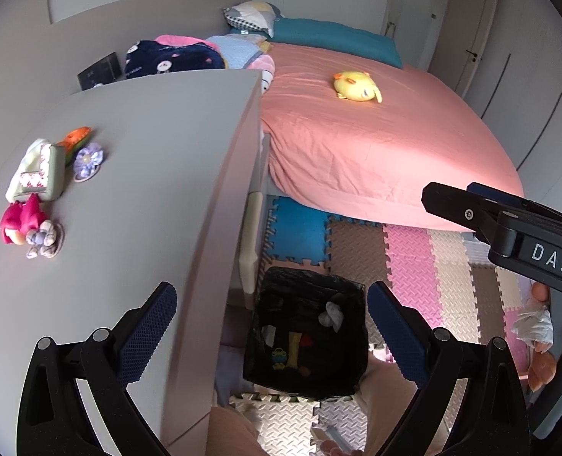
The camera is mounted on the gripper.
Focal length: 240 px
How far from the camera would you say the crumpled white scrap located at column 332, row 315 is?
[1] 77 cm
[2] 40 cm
[1] 77 cm
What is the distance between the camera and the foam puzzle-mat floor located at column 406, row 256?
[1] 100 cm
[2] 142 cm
[1] 100 cm
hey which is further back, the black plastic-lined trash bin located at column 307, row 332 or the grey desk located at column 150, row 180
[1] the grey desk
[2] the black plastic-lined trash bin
[2] the black plastic-lined trash bin
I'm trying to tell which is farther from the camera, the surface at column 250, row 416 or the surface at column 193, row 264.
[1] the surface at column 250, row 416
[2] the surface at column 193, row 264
[1] the surface at column 250, row 416
